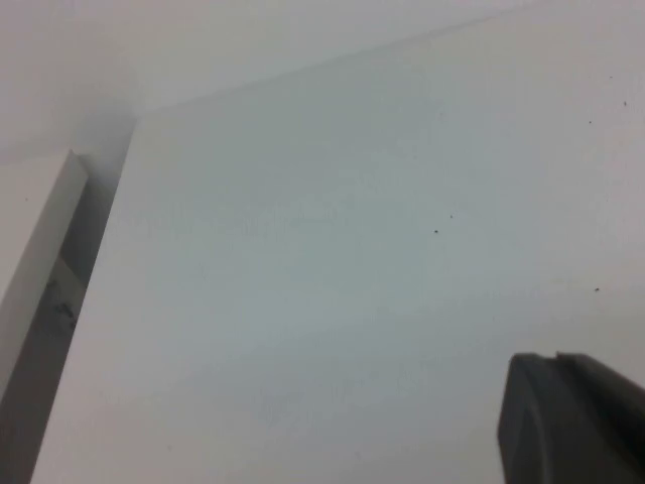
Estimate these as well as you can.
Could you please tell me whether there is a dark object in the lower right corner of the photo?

Yes, there is.

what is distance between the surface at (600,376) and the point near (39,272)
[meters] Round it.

Looks like 0.49 metres.

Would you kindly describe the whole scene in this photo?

A broad, smooth, pale surface fills most of the view, with a few tiny dark specks scattered on it. A white edge and a shadowy grey gap run along the left side. A dark, blurry shape, probably part of the gripper, pokes in at the lower right.

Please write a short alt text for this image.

A mostly bare, pale surface with a few dark specks, seen from a gripper-mounted camera.

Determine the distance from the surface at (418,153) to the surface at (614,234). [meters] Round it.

roughly 0.15 metres

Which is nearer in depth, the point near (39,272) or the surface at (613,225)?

Going with the surface at (613,225).

